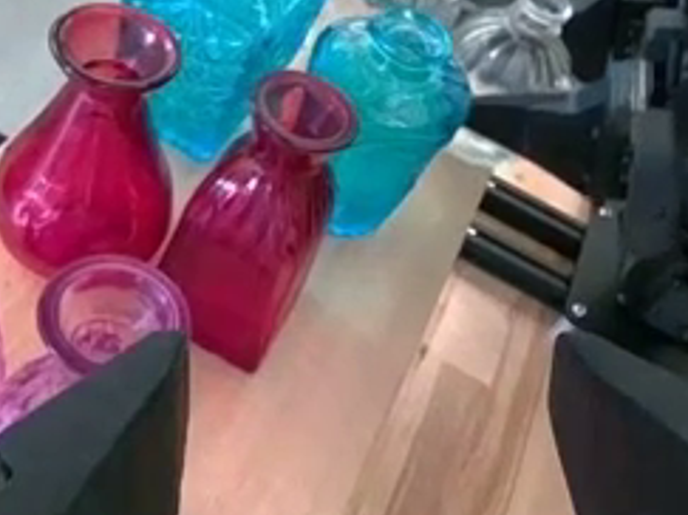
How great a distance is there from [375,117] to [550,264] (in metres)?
0.318

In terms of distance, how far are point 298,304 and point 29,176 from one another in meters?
0.122

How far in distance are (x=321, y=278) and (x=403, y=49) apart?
0.104 metres

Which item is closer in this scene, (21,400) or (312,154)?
(21,400)

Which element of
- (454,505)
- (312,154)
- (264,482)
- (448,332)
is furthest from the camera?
(448,332)

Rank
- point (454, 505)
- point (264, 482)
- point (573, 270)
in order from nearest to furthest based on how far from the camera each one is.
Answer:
1. point (264, 482)
2. point (454, 505)
3. point (573, 270)

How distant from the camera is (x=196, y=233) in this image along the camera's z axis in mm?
319

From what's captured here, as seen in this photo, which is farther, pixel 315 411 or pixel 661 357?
pixel 661 357

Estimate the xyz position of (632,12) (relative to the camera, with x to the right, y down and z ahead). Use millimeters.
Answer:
(137, -117, 439)

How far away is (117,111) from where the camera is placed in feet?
1.006

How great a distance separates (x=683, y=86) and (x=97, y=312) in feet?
0.922

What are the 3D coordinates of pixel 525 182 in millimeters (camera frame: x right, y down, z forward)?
(138, -58, 709)

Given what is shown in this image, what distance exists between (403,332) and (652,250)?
4.27 inches

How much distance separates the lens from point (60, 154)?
315mm

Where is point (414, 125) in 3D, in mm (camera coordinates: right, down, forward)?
(28, -53, 371)

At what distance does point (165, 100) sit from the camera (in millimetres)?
380

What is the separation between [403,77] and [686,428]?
295mm

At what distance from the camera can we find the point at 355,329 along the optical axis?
38.8cm

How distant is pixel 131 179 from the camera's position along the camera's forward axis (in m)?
0.328

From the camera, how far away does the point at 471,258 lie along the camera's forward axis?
0.646 m

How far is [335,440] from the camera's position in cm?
35.2

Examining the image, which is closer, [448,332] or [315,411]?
[315,411]

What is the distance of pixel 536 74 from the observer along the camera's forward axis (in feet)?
1.422
